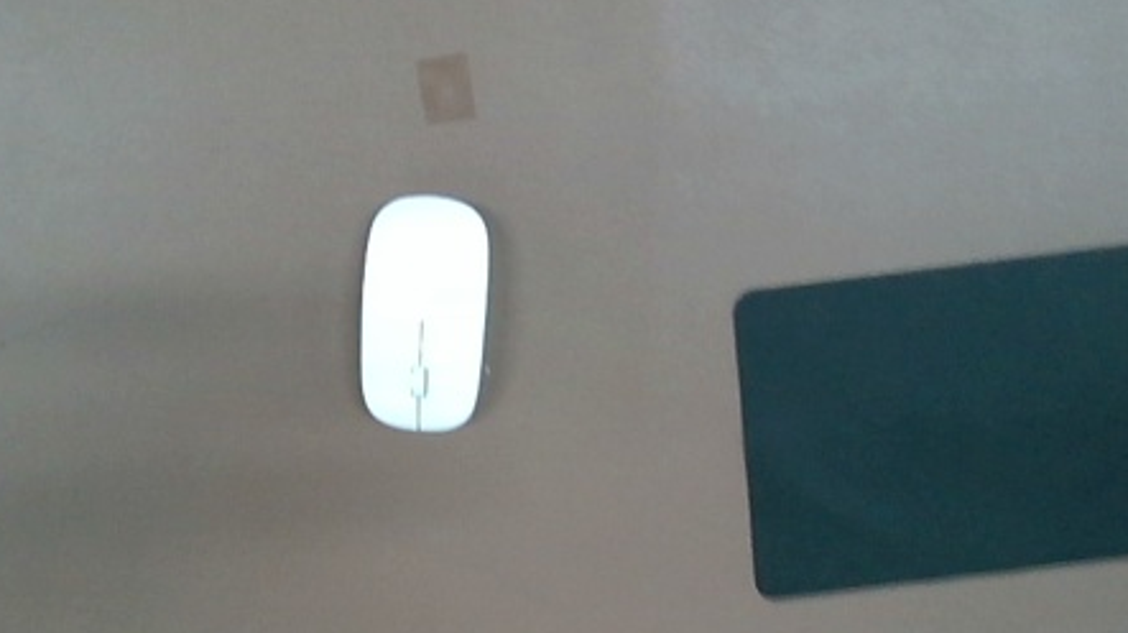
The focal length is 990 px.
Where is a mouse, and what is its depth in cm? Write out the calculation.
Location: (424, 305)
Opposite edges: (416, 429), (431, 195)
Size in the image = √((431 − 416)² + (429 − 195)²) = 234 px
Physical size ≈ 11.2 cm
Depth = focal length × physical size / size in the image = 990 × 11.2 / 234 = 47.4 cm
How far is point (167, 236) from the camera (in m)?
0.477
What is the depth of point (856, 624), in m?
0.514
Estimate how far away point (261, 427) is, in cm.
49.6
